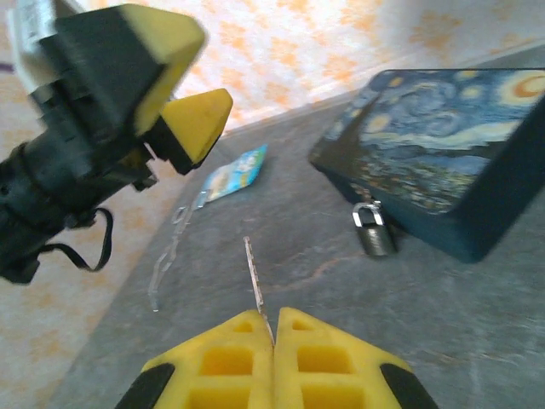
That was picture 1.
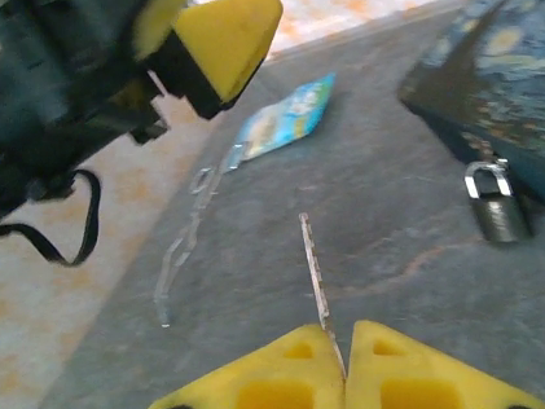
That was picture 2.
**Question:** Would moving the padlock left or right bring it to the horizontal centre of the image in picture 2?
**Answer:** Left

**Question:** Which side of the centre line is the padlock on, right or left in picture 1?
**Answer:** Right

